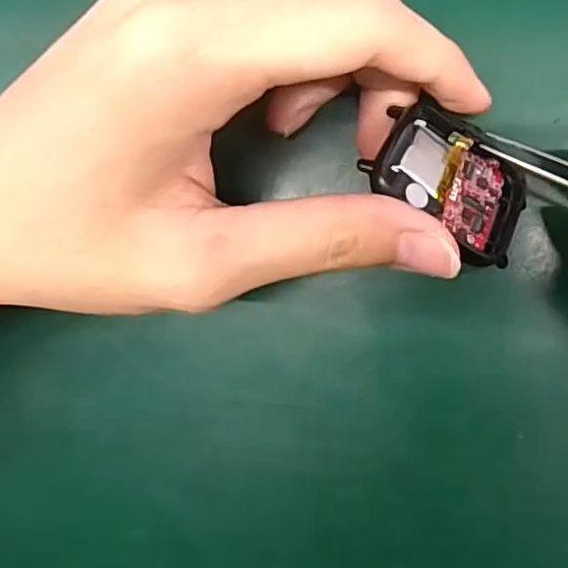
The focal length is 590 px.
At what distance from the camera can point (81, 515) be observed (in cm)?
21.3

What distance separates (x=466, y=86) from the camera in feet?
0.488

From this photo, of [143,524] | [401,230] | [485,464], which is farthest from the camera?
[143,524]

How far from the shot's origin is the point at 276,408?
195 mm

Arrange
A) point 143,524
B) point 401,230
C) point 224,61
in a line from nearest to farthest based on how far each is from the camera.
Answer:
point 224,61
point 401,230
point 143,524

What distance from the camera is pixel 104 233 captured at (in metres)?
0.141

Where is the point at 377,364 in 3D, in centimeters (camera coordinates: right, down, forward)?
(3.0, 2.3, 19.0)

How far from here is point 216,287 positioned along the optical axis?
0.146m

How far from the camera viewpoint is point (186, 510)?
204 mm

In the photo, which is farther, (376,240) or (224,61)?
(376,240)

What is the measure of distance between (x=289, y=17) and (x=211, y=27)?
0.67 inches

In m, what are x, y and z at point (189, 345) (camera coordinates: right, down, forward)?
(-0.029, 0.017, 0.197)

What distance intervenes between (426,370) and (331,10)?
113 millimetres

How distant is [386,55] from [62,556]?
0.615 ft

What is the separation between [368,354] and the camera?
190 mm

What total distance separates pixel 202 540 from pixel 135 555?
23 mm

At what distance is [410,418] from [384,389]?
1.1 cm

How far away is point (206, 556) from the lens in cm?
20.2

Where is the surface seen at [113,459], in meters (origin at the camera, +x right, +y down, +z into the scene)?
(-0.054, 0.054, 0.208)

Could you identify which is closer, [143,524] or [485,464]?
[485,464]

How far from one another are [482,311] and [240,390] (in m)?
0.079

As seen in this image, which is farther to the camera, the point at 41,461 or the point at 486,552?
the point at 41,461

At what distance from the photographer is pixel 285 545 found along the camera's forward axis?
7.87 inches
